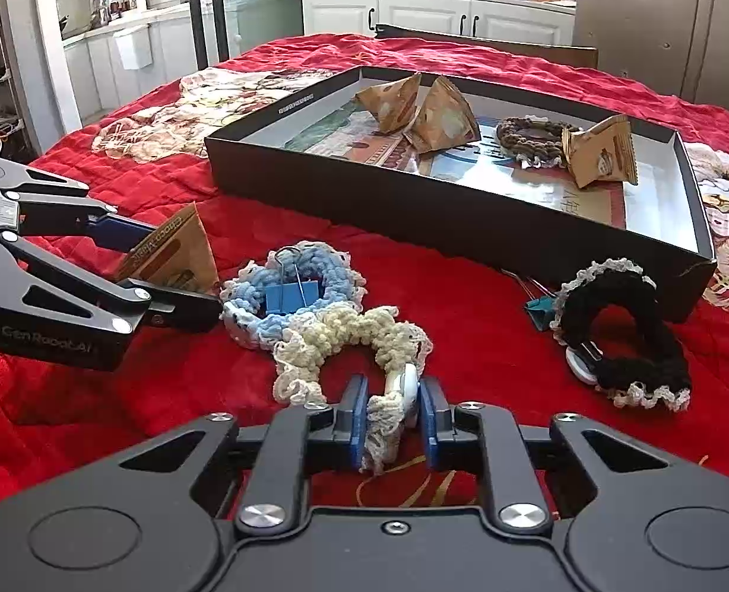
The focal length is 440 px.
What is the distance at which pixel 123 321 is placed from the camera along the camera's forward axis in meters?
0.149

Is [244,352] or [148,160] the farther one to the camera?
[148,160]

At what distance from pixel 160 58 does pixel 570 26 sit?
2392 mm

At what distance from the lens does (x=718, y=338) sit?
17.2 centimetres

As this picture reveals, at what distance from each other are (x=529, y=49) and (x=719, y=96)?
847 millimetres

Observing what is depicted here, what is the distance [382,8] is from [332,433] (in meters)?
2.105

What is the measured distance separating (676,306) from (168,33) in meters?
2.909

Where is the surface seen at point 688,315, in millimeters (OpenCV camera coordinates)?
(162, 12, 179)

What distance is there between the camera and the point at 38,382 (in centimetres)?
17.8

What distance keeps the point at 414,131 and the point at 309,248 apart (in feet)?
0.573

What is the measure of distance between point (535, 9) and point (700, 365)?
1.788m

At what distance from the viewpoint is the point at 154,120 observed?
1.469 ft

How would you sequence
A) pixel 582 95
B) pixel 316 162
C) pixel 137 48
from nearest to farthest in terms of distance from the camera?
pixel 316 162
pixel 582 95
pixel 137 48

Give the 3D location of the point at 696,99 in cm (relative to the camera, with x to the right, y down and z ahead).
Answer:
(104.1, -61.8, 100.1)

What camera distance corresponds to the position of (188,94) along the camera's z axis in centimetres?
51.2

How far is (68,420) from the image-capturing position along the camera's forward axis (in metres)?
0.163

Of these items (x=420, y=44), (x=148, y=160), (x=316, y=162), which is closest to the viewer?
(x=316, y=162)

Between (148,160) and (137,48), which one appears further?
(137,48)

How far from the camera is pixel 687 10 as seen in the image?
85.2 cm

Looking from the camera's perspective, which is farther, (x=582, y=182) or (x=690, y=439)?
(x=582, y=182)

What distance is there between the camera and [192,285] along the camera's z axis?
0.207 meters

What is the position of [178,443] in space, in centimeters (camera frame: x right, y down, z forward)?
(-3.7, 2.9, 7.9)

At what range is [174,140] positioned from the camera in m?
0.391
